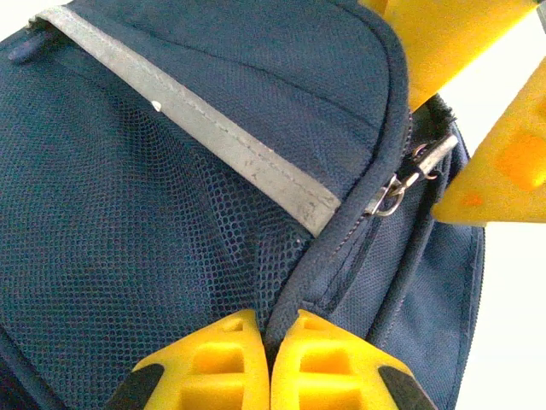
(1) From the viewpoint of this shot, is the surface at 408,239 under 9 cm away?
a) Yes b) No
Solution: b
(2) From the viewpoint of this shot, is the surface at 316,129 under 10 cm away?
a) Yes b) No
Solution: a
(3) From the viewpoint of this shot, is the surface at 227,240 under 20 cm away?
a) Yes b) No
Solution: a
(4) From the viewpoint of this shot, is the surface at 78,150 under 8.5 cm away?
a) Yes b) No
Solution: b
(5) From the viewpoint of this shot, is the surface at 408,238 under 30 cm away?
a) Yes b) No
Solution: a
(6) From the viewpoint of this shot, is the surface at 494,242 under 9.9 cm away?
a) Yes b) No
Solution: b
